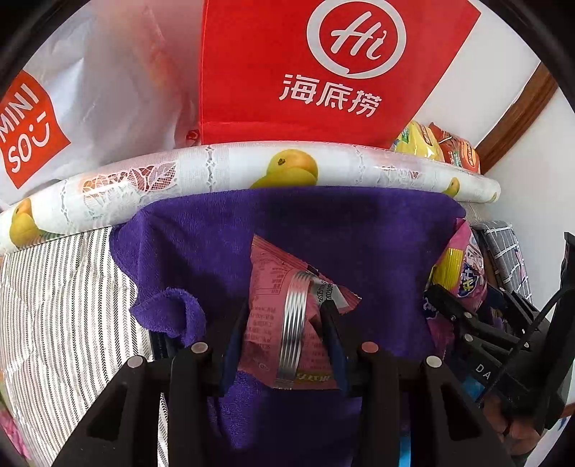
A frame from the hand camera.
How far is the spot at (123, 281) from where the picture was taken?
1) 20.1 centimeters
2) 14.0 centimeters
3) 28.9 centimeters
2
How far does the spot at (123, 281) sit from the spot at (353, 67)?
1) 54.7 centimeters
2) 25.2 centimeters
2
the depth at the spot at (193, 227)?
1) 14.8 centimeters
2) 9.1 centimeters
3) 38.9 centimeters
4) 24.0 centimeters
1
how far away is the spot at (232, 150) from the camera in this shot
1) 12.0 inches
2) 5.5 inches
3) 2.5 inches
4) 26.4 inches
2
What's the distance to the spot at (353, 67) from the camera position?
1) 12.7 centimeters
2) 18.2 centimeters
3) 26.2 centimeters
1
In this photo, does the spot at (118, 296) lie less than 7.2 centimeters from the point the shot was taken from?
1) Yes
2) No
2
